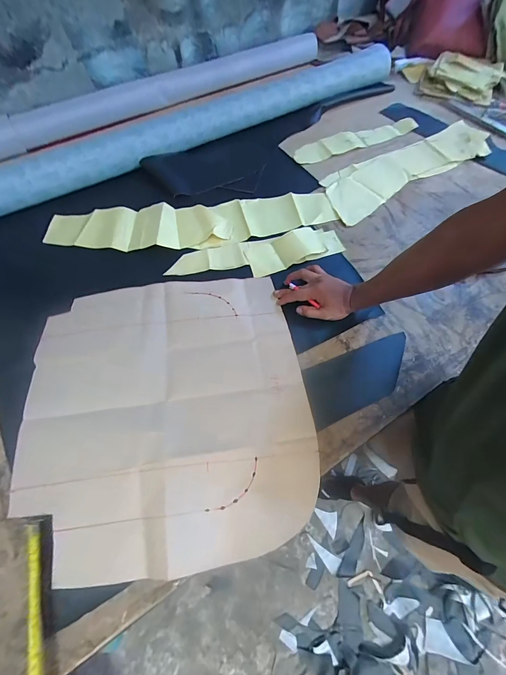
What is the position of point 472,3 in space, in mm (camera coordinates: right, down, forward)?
(742, -1128, 997)

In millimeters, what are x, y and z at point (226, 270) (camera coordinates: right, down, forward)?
(-61, -154, 681)

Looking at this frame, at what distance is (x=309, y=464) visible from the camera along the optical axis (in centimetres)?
48.2

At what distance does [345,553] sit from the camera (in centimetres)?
114.4

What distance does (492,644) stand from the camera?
103.6 centimetres

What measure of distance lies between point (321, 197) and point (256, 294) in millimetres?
354

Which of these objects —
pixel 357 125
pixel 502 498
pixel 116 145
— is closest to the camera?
pixel 502 498

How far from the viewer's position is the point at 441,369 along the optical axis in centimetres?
56.3

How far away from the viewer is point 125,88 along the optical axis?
3.196ft

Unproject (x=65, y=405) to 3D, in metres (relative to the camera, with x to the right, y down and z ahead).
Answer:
(-0.330, 0.120, 0.520)

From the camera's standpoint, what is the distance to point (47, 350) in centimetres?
56.7

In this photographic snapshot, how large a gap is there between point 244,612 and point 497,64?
207.0 cm

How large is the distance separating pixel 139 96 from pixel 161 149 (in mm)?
356

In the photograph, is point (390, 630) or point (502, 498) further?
point (390, 630)

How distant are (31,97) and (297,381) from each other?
1.174 m

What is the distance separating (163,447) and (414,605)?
1.230m

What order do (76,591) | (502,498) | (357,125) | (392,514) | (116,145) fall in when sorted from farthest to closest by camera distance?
(357,125) > (116,145) > (392,514) > (76,591) > (502,498)

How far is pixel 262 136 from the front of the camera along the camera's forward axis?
89.8 cm

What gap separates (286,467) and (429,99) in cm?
125.2

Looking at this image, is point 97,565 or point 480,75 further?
point 480,75

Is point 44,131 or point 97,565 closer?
point 97,565

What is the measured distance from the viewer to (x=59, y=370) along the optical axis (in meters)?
0.550

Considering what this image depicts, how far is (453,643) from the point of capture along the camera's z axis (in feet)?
3.393
